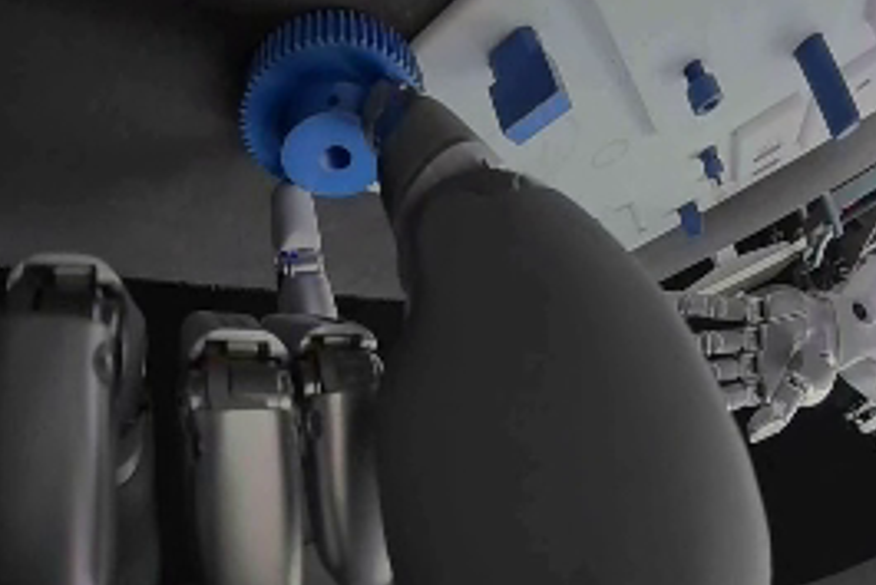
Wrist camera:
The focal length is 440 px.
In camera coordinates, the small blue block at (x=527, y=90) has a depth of 12.6 cm.
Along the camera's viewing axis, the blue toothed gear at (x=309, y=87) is 12.6 cm out.
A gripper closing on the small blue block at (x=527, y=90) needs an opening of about 2.0 cm.
